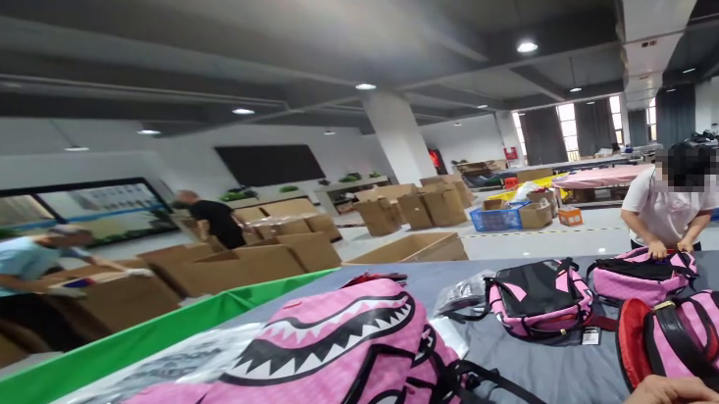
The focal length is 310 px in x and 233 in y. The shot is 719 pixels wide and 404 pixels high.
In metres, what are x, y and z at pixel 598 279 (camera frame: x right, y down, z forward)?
(0.772, 0.364, 0.903)

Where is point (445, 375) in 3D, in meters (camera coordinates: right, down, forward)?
(0.151, 0.550, 0.718)

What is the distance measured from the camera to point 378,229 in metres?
7.31

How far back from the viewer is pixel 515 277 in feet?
3.75

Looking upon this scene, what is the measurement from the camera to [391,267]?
7.067ft

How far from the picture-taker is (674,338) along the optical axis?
219mm

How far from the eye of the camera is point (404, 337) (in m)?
0.67

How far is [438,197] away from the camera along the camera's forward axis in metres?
5.60

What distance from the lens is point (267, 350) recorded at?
2.588ft

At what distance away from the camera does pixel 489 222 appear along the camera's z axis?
468.8cm

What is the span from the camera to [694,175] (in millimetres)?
718
